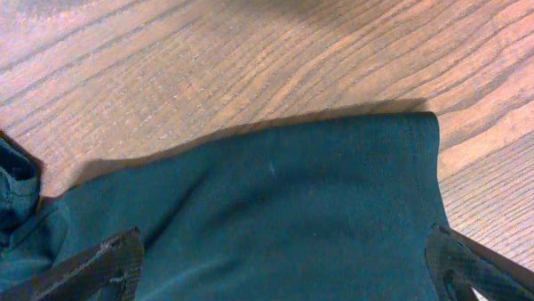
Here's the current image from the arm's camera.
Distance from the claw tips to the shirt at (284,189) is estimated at 12.7 cm.
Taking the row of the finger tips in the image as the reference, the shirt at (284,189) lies above it.
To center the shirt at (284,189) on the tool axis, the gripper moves 0.2 cm right and 5.3 cm down.
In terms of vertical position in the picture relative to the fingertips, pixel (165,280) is further down.
